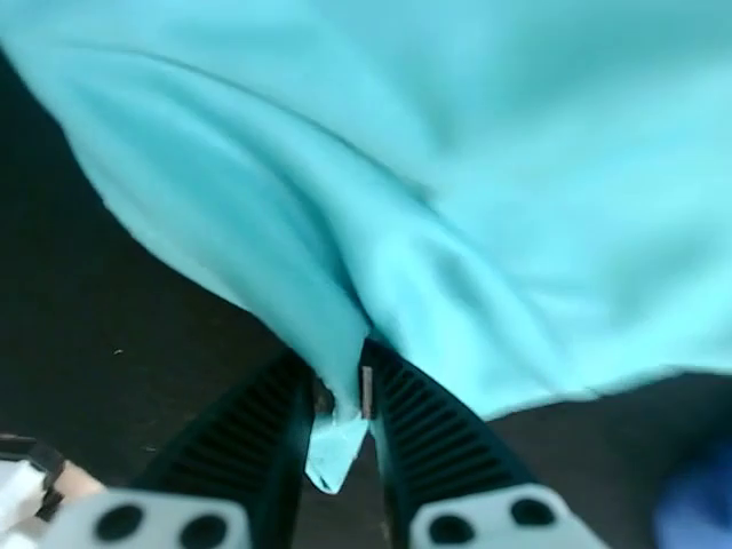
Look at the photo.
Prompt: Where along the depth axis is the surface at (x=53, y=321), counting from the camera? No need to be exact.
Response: 16 centimetres

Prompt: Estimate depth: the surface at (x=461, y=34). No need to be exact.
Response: 10 centimetres

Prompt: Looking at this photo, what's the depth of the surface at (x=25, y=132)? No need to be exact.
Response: 13 centimetres

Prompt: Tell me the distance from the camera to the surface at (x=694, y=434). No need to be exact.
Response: 15 centimetres

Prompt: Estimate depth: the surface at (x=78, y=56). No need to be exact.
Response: 11 centimetres

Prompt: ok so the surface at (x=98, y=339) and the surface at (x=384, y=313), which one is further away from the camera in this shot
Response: the surface at (x=98, y=339)

